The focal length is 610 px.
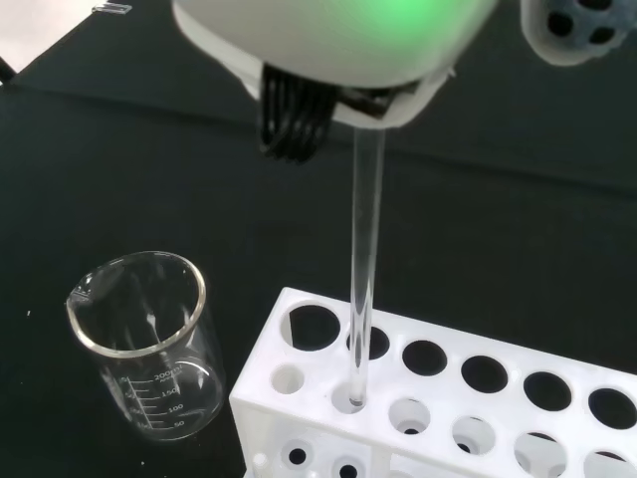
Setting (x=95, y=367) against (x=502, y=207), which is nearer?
(x=95, y=367)

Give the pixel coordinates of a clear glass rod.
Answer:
[363,270]

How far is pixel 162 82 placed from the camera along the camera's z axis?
630 millimetres

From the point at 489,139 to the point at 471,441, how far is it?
1.095 feet

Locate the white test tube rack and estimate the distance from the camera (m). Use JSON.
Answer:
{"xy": [437, 398], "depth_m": 0.276}

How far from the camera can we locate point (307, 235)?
47.1cm

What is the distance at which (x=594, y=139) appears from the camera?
54.3 centimetres

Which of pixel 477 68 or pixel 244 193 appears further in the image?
pixel 477 68

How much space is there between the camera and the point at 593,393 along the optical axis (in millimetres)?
281

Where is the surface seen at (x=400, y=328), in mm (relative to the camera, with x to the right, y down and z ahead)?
(40, 44, 302)

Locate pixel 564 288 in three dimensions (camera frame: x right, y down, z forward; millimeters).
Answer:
(171, 34, 429)

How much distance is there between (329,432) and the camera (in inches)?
10.66

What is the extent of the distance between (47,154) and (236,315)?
0.26m

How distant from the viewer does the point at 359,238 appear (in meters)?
0.19

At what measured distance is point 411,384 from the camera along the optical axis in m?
0.28

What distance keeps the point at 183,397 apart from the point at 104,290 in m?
0.07

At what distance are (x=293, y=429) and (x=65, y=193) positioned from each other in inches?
11.59

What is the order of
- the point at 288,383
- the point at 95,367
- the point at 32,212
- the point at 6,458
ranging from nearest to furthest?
the point at 288,383 → the point at 6,458 → the point at 95,367 → the point at 32,212

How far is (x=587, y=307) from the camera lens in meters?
0.42
